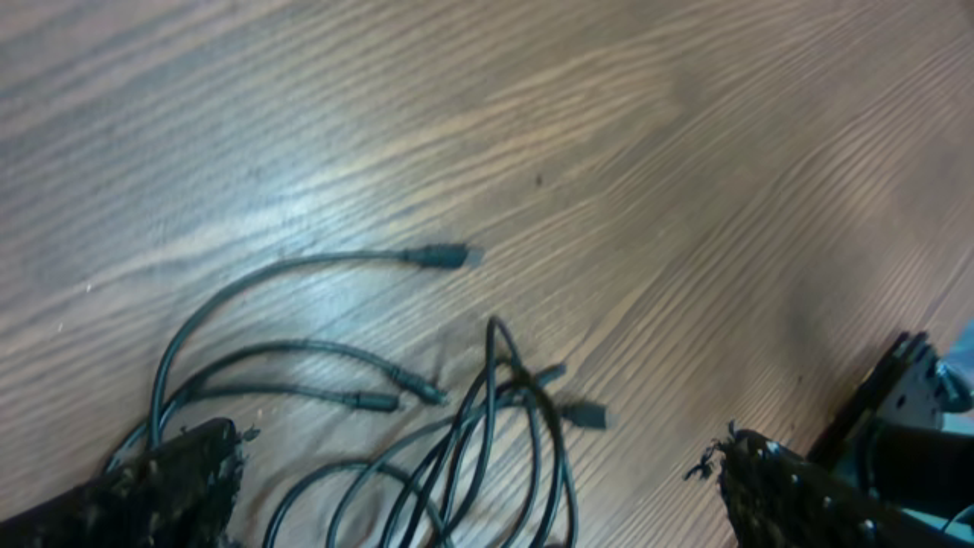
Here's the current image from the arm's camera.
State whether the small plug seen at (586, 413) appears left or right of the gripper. right
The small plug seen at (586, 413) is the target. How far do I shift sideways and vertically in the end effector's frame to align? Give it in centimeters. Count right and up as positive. 6.3, -14.7
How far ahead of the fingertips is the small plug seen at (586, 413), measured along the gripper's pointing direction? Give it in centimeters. 17.5
